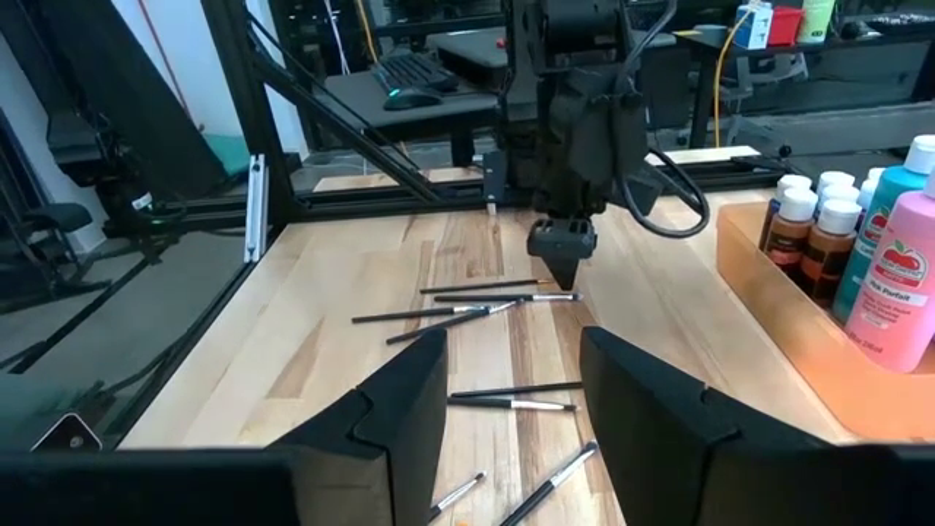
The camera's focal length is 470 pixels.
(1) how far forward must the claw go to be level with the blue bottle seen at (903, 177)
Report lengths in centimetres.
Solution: 25.6 centimetres
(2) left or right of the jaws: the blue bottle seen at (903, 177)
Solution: right
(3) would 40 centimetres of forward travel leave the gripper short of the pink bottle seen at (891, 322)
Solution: no
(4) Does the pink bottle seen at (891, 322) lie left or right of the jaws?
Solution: right
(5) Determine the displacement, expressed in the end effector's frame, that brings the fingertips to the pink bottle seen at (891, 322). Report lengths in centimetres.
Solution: 29.6 centimetres to the right, then 10.8 centimetres down, then 21.4 centimetres forward
